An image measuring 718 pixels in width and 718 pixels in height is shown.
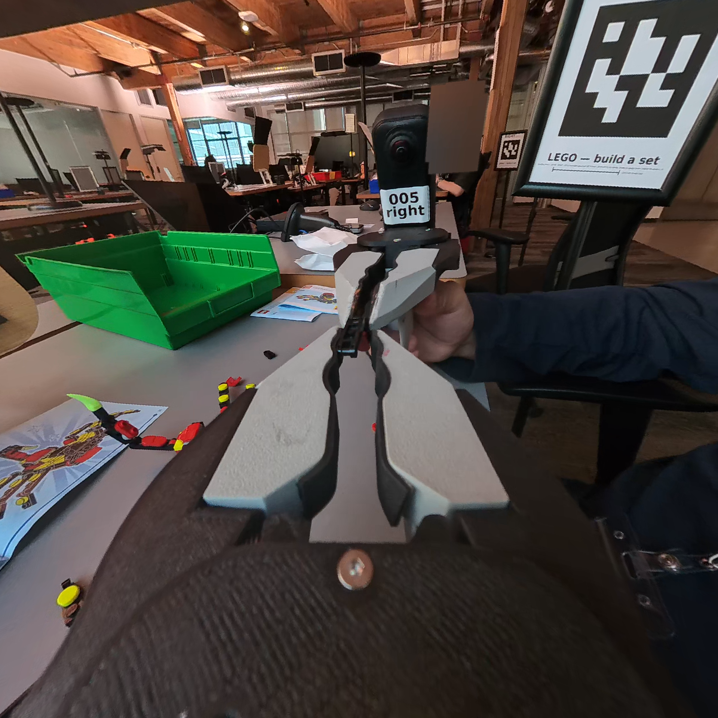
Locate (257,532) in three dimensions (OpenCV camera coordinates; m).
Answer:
(-0.021, 0.035, 0.061)

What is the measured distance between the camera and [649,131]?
47.7cm

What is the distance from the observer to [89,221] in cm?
165.2

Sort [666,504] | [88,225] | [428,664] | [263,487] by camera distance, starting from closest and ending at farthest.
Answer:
[428,664] → [263,487] → [666,504] → [88,225]

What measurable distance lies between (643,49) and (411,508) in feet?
2.404

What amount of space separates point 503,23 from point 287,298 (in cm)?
375.9

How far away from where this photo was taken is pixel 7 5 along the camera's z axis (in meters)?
3.415

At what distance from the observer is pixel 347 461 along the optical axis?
0.221 meters

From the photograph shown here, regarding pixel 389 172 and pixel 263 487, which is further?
pixel 389 172

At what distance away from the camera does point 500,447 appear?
0.075 m

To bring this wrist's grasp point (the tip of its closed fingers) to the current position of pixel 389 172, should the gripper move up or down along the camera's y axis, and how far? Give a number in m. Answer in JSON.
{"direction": "up", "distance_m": 0.129}

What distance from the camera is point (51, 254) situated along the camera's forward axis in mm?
452

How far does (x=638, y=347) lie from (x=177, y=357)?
0.515m

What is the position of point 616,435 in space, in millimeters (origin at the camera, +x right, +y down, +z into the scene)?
(353, 105, 413)

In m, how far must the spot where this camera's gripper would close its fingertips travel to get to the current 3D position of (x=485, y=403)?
0.172

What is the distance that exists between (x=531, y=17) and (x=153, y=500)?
701.9cm

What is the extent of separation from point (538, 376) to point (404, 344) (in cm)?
23.5

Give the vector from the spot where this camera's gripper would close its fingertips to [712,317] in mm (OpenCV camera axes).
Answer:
(335, -24, 133)

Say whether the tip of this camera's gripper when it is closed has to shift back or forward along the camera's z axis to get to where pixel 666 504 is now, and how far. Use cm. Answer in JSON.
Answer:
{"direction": "forward", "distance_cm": 5.8}

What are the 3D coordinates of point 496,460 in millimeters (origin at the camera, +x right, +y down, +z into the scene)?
(33, 24, 72)

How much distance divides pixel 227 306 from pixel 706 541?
489 millimetres

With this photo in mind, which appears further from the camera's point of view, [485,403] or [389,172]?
[485,403]

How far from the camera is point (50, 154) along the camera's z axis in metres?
4.893

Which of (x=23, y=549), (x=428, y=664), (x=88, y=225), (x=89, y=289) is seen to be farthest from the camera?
(x=88, y=225)

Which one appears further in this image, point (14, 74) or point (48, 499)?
point (14, 74)

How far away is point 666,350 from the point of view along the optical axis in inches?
12.06

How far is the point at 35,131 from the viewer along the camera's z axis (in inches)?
188.31
